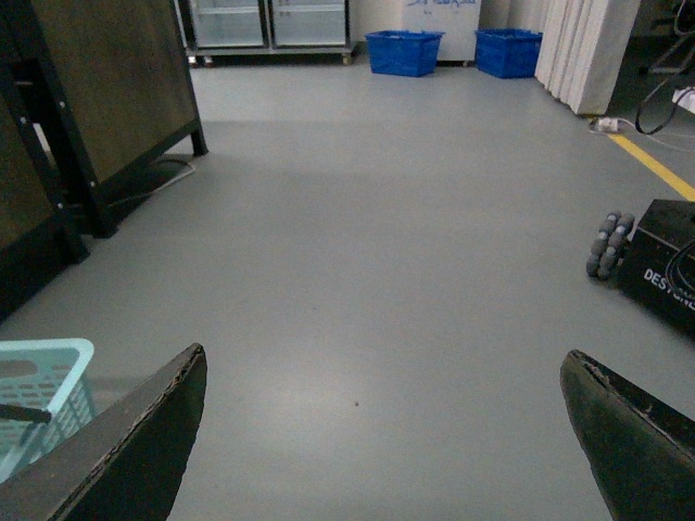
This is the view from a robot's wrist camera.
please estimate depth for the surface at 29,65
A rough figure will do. Close to 98 cm.
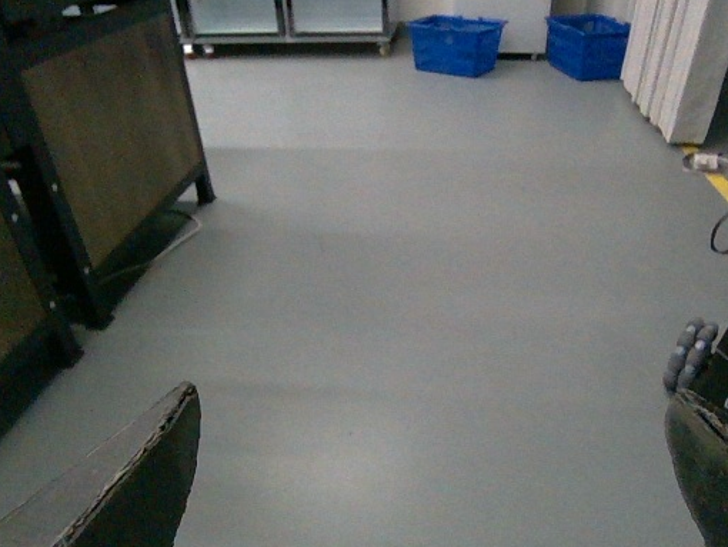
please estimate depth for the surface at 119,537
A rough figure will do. Close to 7 cm.
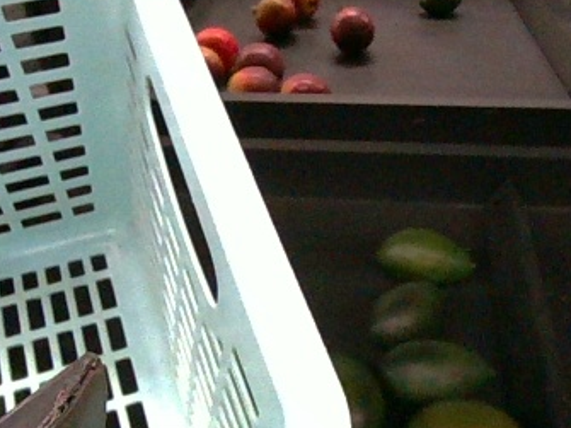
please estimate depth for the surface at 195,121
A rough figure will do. Close to 25 cm.
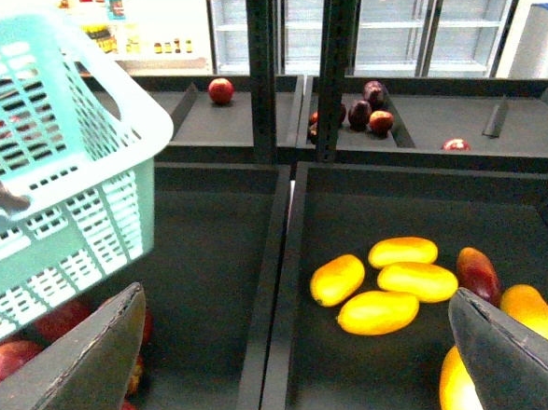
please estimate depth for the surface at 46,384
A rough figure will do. Close to 6 cm.
